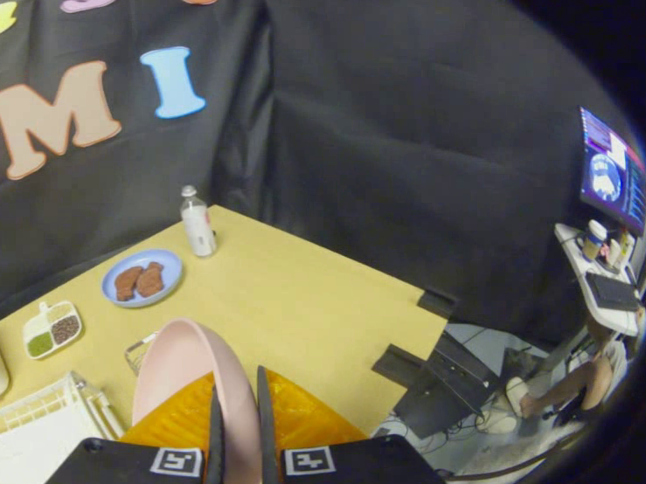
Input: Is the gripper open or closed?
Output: Closed on a pink object.
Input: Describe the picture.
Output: A gripper with orange fingers holds a pink dish-like object over a yellowish table with a plate of brown food, a bottle, a divided dish and a white rack, in front of a black curtain with colorful letters.
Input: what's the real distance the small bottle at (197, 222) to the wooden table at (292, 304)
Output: 0.318 meters.
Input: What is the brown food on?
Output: The brown food is on a blue plate.
